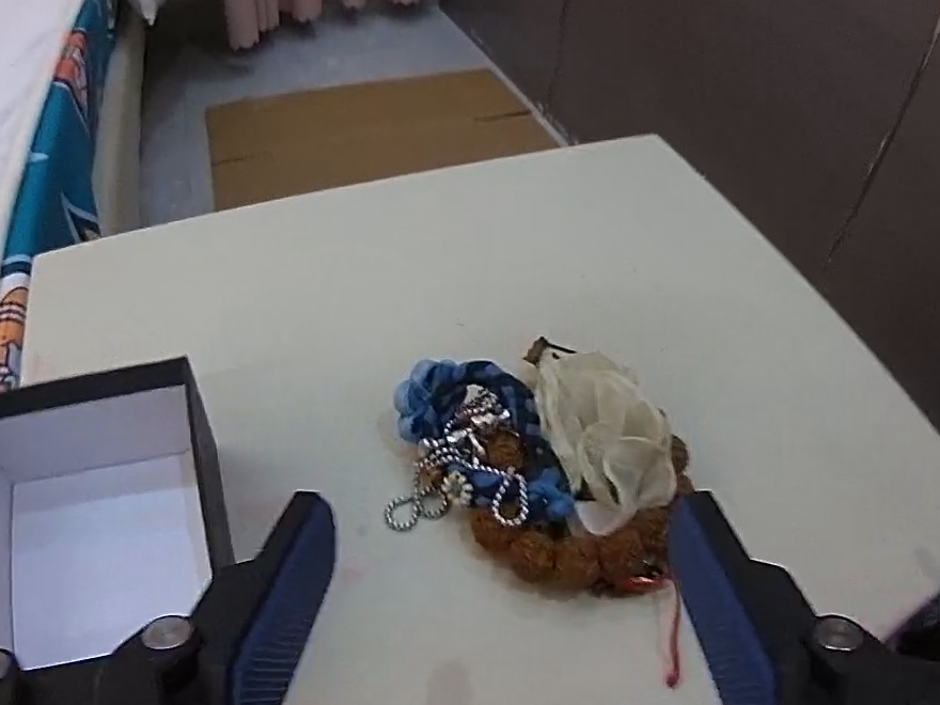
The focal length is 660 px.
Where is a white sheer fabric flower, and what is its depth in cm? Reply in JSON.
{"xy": [609, 439], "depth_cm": 24.7}
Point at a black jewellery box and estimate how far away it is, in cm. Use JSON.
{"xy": [80, 506], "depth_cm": 22.5}
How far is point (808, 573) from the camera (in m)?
0.247
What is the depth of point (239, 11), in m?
1.290
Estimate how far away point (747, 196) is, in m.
0.879
